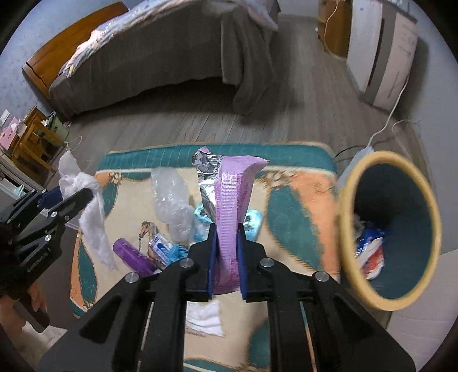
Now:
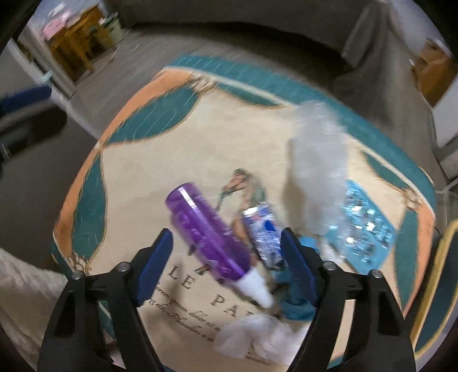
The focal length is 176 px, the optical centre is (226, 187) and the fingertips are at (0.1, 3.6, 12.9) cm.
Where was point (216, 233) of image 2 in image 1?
[139, 260]
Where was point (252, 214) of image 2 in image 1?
[152, 243]
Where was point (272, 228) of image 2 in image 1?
[162, 246]
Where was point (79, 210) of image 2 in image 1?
[81, 276]
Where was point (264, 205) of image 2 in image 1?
[155, 236]
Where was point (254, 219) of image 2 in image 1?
[153, 245]
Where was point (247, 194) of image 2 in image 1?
[150, 233]
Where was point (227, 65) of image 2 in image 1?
[126, 157]
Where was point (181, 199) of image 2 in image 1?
[120, 248]
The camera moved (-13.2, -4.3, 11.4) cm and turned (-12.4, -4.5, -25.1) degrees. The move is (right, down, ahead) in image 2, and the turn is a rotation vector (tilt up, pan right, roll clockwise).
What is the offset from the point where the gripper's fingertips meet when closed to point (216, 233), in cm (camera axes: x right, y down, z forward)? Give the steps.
Same point in image 1: (139, 260)
Lens distortion: too large to triangulate
Depth ≈ 13.2 cm
Right of the camera ≈ -0.8 cm
Down from the camera ≈ 3.6 cm
Offset = (right, down, depth) - fingertips = (-0.8, 3.6, 13.2) - (0.1, 3.6, 12.9) = (-0.9, 0.0, 0.3) cm
Between the fingers? yes
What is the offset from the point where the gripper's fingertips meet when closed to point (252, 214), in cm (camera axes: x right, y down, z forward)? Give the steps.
Same point in image 1: (152, 243)
Lens distortion: too large to triangulate
Depth ≈ 14.9 cm
Right of the camera = (x - centre x) × depth / focal length = (252 - 226) × 14.9 / 176 = 2.2 cm
Down from the camera = (y - centre y) × depth / focal length = (214 - 187) × 14.9 / 176 = 2.3 cm
Offset = (right, down, depth) - fingertips = (2.2, 2.3, 14.9) - (0.1, 3.6, 12.9) = (2.1, -1.3, 2.0) cm
Between the fingers? no
